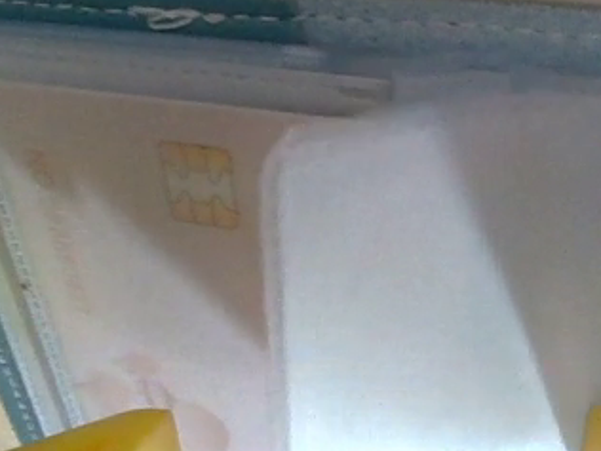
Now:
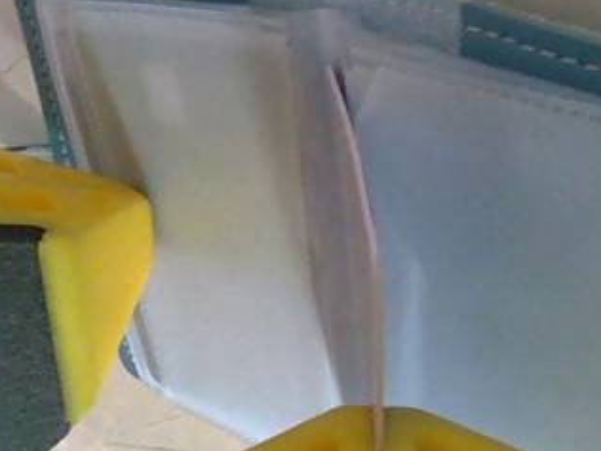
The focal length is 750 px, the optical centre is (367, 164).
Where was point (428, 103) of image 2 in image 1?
[576, 170]
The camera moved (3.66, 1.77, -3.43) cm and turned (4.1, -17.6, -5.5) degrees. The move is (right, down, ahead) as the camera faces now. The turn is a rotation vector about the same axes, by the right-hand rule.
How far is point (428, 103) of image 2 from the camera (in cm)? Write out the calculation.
Match in image 1: (576, 170)
Lens distortion: small
With the camera's turn undone = (576, 170) rotated by (-4.1, 17.6, 5.5) degrees = (854, 265)
Shift in x = 854 − 428 = 426 px
Pixels from centre = 854 − 367 = 487 px
Depth = (focal length × move right − pixels from centre × move ahead) ÷ shift = (750 × 3.66 − 487 × (-3.43)) ÷ 426 = (2745 − (-1670.41)) ÷ 426 = 4415.41 ÷ 426 = 10.4 cm
